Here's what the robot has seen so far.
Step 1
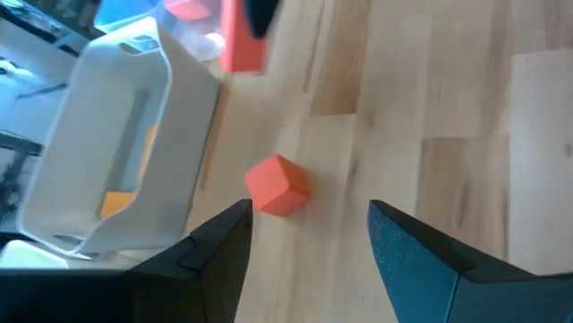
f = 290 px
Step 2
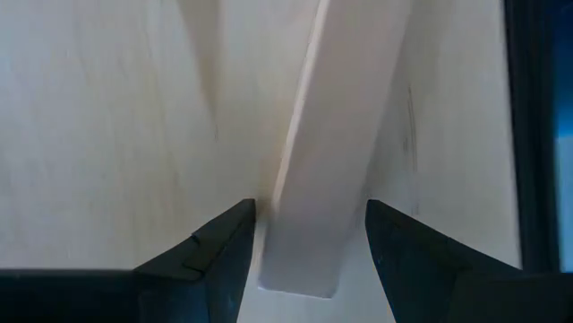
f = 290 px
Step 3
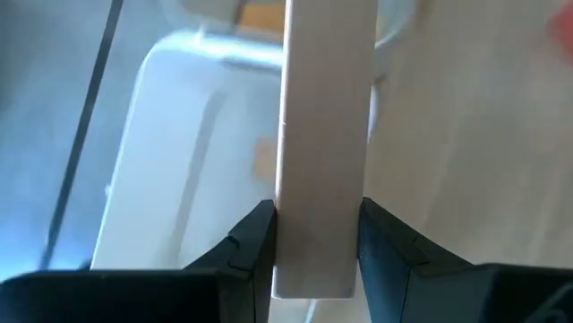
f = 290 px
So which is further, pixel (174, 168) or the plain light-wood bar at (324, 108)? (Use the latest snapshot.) pixel (174, 168)
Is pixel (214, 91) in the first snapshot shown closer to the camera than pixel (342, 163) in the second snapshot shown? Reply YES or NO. NO
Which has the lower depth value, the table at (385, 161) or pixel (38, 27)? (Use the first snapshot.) table at (385, 161)
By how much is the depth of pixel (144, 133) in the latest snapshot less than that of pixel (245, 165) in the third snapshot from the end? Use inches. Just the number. 2.1
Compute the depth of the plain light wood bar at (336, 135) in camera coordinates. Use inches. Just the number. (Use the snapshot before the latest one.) 4.2
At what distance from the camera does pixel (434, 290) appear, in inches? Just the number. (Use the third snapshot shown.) 2.1
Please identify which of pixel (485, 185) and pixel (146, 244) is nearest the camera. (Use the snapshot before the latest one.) pixel (146, 244)
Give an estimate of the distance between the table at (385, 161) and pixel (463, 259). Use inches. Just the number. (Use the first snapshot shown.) 5.0
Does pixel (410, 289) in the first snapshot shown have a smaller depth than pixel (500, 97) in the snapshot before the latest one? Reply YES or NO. YES
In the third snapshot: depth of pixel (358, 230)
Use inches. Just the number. 3.7
